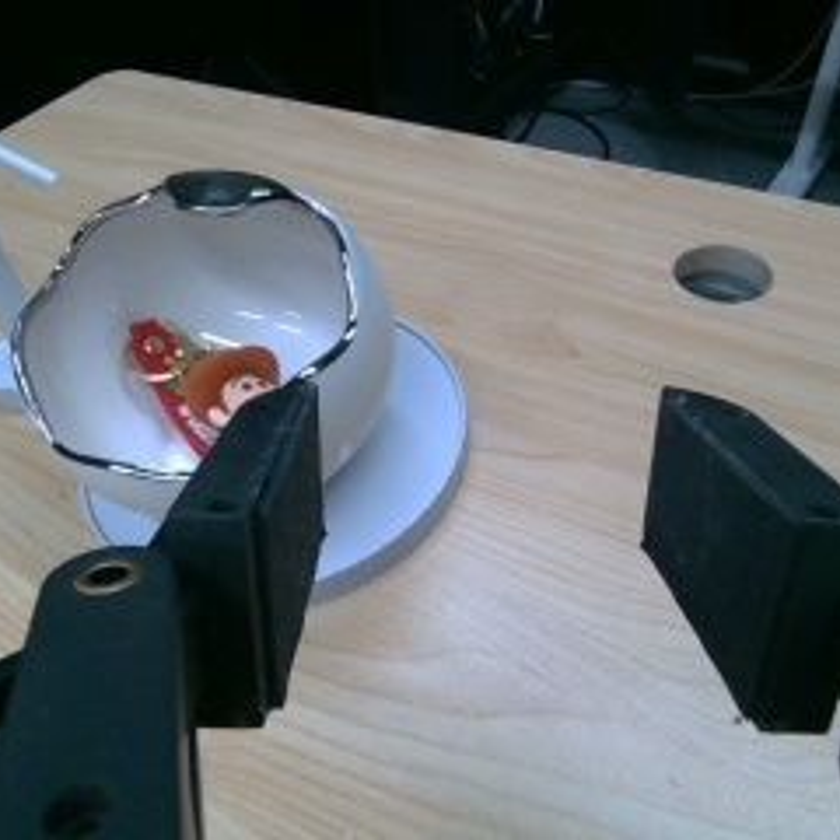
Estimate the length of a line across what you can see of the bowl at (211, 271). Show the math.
Actual size ~ 13.4 cm
Edges: (15, 376), (384, 297)
Apparent size = sqrt((384 - 15)**2 + (376 - 297)**2) = 377 px
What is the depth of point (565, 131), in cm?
178.6
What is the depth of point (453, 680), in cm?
26.2
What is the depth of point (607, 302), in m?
0.388
